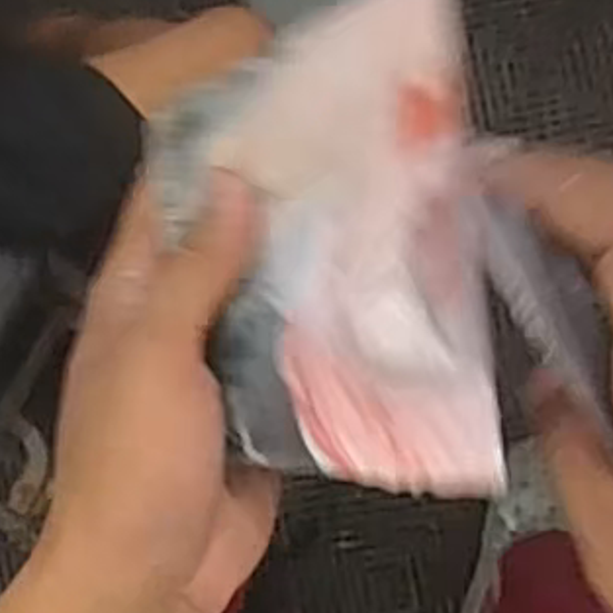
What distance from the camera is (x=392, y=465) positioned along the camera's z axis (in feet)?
1.094

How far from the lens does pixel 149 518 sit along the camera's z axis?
1.092 feet

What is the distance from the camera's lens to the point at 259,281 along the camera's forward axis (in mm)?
361

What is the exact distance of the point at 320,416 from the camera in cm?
34.5

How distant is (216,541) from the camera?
35.8 centimetres

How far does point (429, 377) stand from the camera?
32.4cm

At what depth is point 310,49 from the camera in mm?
362

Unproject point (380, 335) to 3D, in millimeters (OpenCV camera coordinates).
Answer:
(20, 8, 326)

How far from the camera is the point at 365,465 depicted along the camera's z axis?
336 mm

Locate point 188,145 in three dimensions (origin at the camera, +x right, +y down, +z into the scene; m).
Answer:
(-0.038, -0.051, 0.378)

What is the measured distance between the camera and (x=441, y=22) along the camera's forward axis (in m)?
0.342
